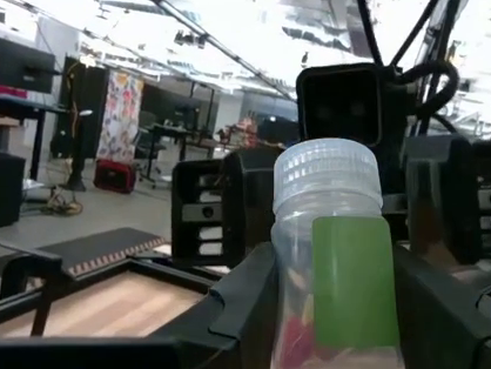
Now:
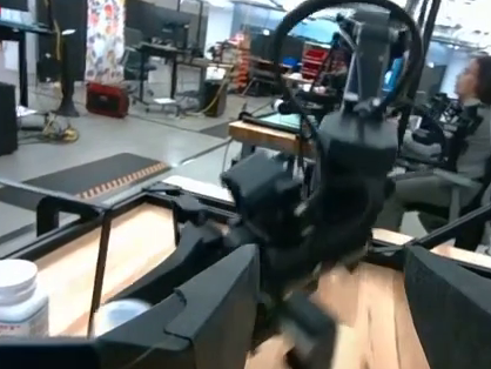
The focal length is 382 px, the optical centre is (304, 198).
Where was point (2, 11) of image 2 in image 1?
[28, 93]
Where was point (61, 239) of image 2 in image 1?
[22, 306]
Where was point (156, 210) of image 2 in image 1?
[139, 279]
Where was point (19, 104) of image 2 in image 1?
[28, 177]
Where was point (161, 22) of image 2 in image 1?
[174, 107]
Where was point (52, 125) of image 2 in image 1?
[57, 198]
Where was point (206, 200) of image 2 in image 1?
[194, 270]
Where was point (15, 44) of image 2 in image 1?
[35, 122]
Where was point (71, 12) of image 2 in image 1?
[90, 95]
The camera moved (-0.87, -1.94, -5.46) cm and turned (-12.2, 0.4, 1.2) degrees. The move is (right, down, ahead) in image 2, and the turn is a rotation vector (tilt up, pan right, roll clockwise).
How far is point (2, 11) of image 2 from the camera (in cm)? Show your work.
Match in image 1: (28, 93)
Lens distortion: small
With the camera's turn undone = (28, 93) rotated by (12.2, -0.4, -1.2) degrees = (-3, 4)
Shift in y = 4 - 11 = -7 px, too small to triangulate
Depth ~ 329.2 cm
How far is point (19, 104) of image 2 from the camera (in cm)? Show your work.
Match in image 1: (28, 177)
Lens distortion: small
With the camera's turn undone = (28, 177) rotated by (12.2, -0.4, -1.2) degrees = (13, 99)
Shift in x = 13 - 19 = -6 px, too small to triangulate
Depth ~ 352.4 cm
